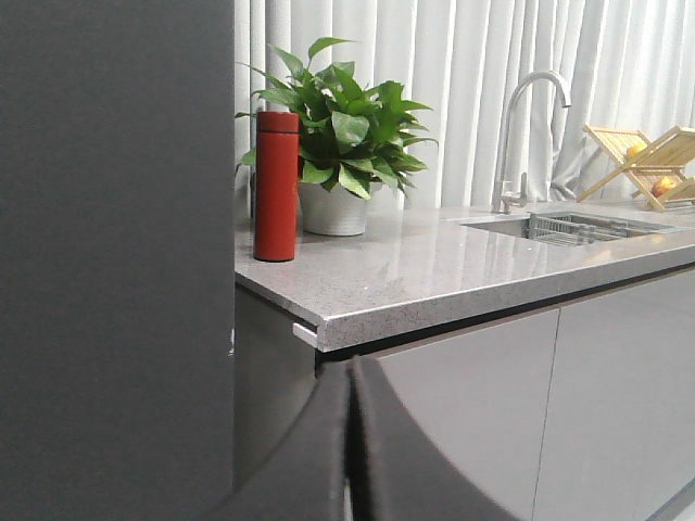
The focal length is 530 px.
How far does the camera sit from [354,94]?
1137mm

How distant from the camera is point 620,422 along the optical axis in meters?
1.25

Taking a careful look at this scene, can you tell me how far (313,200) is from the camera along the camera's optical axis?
119.4 centimetres

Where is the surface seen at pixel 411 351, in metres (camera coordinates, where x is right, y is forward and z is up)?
(0.096, 0.764, -0.147)

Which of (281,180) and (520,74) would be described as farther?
(520,74)

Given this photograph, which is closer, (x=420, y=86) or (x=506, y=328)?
(x=506, y=328)

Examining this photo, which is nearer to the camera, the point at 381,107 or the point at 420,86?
the point at 381,107

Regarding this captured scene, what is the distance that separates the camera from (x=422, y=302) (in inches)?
30.35

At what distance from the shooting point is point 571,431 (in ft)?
3.66

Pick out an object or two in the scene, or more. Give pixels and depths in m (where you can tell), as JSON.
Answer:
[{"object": "countertop", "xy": [456, 272]}, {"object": "potted plant", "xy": [342, 142], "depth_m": 1.081}, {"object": "red flask", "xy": [277, 188], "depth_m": 0.910}, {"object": "wooden rack", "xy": [641, 157]}, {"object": "door", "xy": [110, 262], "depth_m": 0.433}]

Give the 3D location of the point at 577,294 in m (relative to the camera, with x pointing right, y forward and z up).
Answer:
(0.464, 1.070, -0.093)

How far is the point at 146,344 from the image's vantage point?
462 millimetres

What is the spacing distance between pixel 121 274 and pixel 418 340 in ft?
1.52

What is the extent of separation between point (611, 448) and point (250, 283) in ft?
3.20

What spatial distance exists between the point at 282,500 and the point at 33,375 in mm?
421

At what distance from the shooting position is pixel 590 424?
116.0cm

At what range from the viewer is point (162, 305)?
0.47 metres

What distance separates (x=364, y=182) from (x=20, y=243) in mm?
778
